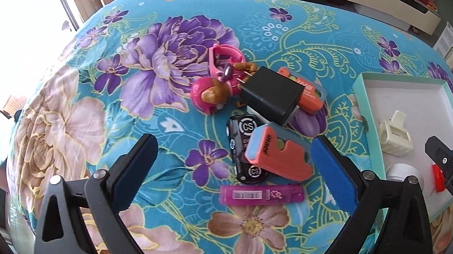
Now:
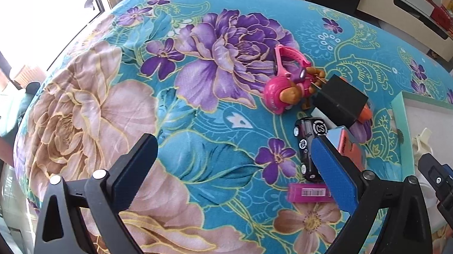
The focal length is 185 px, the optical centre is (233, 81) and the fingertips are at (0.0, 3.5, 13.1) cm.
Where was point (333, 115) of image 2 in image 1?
[263, 111]
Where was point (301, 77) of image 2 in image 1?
[226, 75]
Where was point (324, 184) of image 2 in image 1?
[266, 186]
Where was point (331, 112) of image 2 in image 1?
[261, 108]
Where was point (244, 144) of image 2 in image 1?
[175, 148]
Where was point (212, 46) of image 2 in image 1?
[153, 55]
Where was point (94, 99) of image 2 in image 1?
[60, 118]
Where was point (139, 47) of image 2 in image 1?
[92, 66]
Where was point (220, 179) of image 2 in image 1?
[154, 181]
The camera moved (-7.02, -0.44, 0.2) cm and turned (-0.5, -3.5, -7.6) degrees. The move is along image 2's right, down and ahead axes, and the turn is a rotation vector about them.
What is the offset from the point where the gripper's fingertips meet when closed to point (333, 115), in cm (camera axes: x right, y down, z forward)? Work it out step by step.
In image 1: (263, 111)
Lens distortion: too large to triangulate
Estimated depth ≈ 16.9 cm
Right of the camera ≈ 10.4 cm
Down from the camera ≈ 3.6 cm
From the fingertips = (right, down, depth) - fingertips = (10.4, 3.6, 16.9) - (0.0, 3.5, 13.1) = (10.4, 0.1, 3.8) cm
If I closed now, would that point be between the fingertips? no
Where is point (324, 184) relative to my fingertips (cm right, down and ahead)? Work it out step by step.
In image 1: (266, 186)
Lens distortion: too large to triangulate
Estimated depth ≈ 14.7 cm
Right of the camera ≈ 9.1 cm
Down from the camera ≈ 10.3 cm
From the fingertips = (right, down, depth) - fingertips = (9.1, 10.3, 14.7) - (0.0, 3.5, 13.1) = (9.1, 6.8, 1.6) cm
If I closed now, would that point be between the fingertips? no
